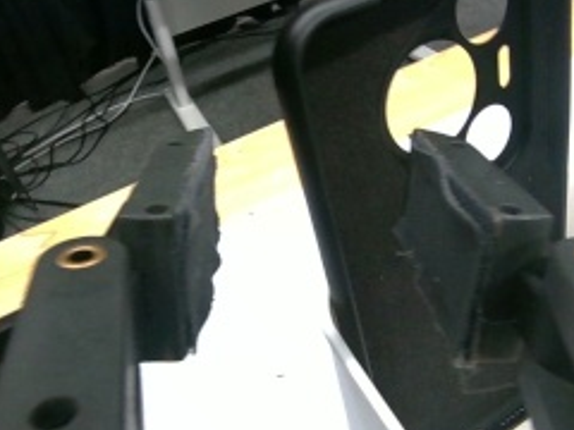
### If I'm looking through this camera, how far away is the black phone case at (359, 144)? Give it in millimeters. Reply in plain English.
Its depth is about 116 mm.

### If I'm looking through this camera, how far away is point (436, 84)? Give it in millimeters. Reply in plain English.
Its depth is about 401 mm.

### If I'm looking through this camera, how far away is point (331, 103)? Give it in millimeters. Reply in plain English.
Its depth is about 108 mm.

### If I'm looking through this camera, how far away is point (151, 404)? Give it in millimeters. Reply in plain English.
Its depth is about 220 mm.

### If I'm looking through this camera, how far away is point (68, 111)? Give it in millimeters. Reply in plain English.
Its depth is about 1823 mm.

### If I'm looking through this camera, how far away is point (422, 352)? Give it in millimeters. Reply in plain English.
Its depth is about 156 mm.

